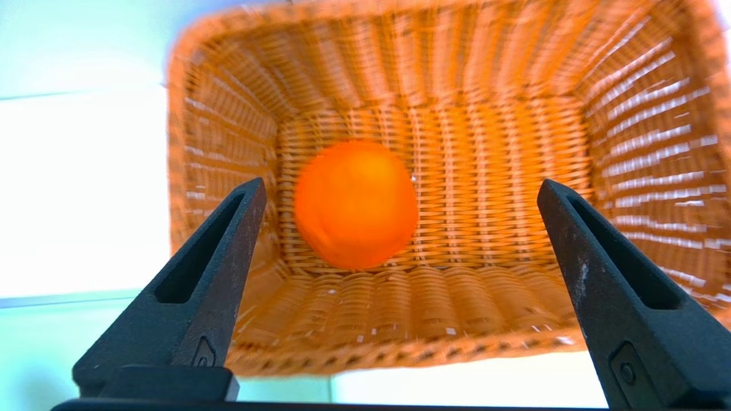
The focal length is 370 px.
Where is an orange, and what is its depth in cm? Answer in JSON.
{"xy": [356, 212], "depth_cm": 19.9}
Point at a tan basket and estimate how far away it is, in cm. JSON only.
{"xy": [516, 93], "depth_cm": 26.7}
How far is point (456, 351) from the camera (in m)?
0.183
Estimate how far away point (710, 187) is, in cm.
18.4
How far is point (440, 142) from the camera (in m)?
0.271
